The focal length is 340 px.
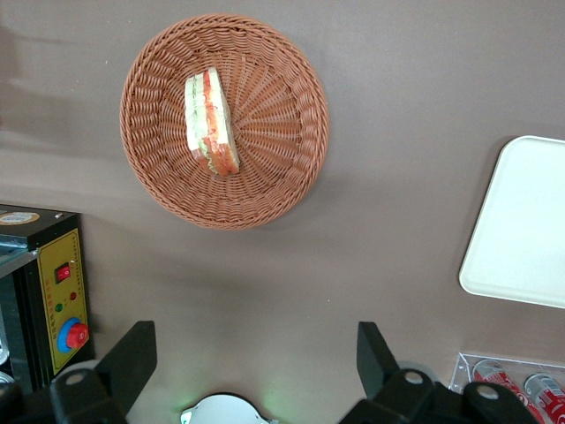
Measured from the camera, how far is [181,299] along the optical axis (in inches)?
24.70

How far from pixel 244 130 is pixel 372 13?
0.239 meters

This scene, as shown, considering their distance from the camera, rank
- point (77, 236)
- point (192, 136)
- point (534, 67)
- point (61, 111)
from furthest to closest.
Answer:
point (77, 236) > point (61, 111) > point (534, 67) > point (192, 136)

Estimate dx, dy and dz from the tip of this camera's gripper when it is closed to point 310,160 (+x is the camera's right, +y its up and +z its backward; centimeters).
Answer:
(4.9, 13.4, -33.4)

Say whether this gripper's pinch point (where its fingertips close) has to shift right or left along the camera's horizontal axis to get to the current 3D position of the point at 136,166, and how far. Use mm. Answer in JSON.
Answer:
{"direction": "left", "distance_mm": 205}

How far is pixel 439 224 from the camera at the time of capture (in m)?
0.551

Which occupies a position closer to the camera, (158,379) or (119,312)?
(119,312)

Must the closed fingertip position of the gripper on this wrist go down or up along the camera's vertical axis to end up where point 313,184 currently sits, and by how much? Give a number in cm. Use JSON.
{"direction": "up", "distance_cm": 10.4}

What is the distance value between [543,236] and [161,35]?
2.104 feet

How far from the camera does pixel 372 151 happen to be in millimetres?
524

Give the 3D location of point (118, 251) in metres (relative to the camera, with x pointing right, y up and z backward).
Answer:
(-0.296, -0.062, -0.607)

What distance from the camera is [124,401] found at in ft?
0.393

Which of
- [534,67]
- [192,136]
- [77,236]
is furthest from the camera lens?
[77,236]

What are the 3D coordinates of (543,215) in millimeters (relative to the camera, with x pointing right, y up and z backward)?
(406, 1, -535)

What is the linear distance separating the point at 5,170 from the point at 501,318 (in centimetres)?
88.9

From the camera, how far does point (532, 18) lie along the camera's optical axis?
0.457 m

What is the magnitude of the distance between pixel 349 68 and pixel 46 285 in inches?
21.88

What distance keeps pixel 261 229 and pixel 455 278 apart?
0.340 metres

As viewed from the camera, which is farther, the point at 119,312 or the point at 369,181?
the point at 119,312

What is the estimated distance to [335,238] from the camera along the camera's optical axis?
0.570 meters

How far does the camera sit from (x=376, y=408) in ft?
0.279

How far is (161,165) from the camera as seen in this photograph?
20.91 inches

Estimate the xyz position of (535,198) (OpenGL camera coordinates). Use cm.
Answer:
(38.8, 2.8, -52.7)

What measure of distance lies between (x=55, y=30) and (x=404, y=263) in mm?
650

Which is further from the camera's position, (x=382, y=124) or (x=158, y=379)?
(x=158, y=379)

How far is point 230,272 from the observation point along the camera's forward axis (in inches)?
23.77

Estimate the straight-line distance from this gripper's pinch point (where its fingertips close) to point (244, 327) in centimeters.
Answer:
50.2
